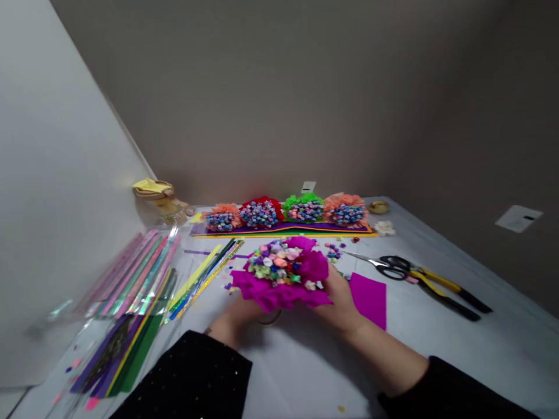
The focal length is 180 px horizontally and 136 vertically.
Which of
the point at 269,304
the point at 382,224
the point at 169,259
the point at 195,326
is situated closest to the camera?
the point at 269,304

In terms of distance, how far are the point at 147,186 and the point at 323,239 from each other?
49.5cm

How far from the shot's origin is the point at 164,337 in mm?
295

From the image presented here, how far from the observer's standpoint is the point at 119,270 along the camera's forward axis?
1.258 feet

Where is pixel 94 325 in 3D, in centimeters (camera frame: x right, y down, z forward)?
(-34.0, 28.4, 30.2)

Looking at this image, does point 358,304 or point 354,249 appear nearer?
point 358,304

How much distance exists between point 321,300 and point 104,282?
1.445 ft

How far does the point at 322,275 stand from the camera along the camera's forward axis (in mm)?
228

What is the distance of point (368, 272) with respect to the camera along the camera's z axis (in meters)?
0.412

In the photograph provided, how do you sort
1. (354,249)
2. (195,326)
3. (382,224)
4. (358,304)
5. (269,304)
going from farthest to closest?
1. (382,224)
2. (354,249)
3. (358,304)
4. (195,326)
5. (269,304)

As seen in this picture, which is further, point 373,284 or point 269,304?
point 373,284

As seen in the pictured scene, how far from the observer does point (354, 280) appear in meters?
0.394

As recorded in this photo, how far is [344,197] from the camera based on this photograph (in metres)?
0.520

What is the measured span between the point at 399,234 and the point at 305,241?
1.141ft

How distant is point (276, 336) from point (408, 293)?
0.266 meters

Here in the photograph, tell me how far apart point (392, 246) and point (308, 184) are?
32.7 cm

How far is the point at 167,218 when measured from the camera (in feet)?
1.679

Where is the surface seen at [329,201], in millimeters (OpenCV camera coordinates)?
(139, -28, 535)

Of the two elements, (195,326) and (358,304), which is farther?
(358,304)

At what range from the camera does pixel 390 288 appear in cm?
38.5

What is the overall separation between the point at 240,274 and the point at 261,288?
0.046m

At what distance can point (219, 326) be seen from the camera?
24.3 centimetres

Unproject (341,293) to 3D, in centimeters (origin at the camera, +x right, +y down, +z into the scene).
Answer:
(8.1, 14.9, 25.4)
